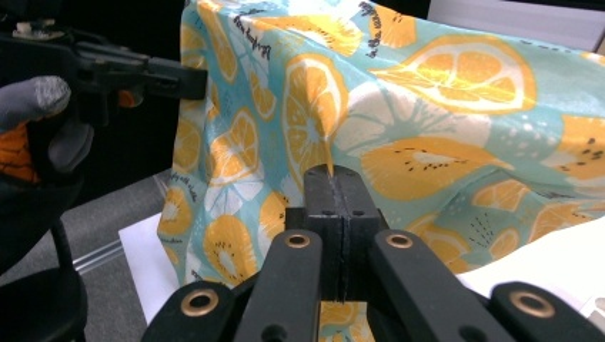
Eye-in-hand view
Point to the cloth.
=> x=430, y=107
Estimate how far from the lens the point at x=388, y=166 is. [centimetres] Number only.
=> 12.0
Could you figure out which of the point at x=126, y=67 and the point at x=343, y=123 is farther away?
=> point at x=126, y=67
